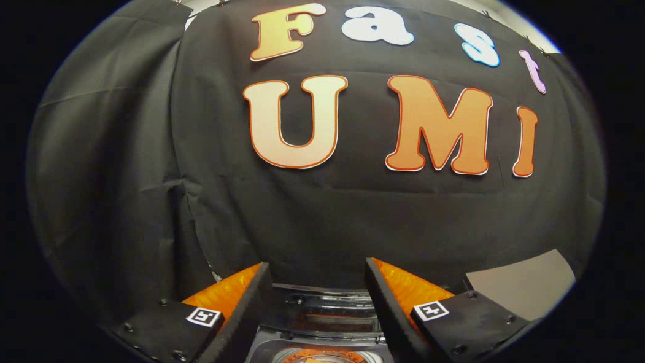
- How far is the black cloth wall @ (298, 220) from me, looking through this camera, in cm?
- Looks like 67.4 centimeters.
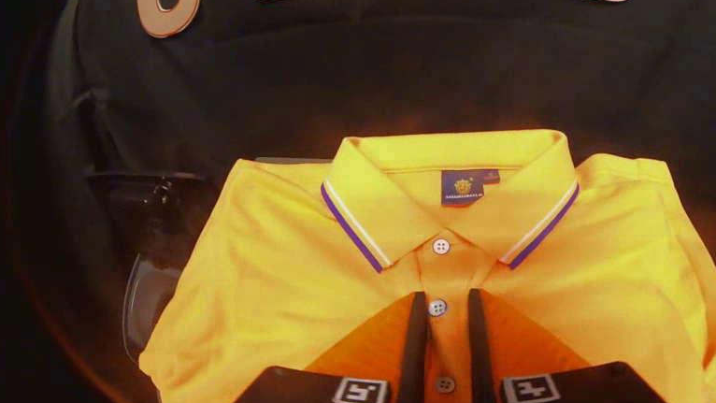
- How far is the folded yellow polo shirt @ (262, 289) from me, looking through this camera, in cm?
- Looks like 17.9 centimeters.
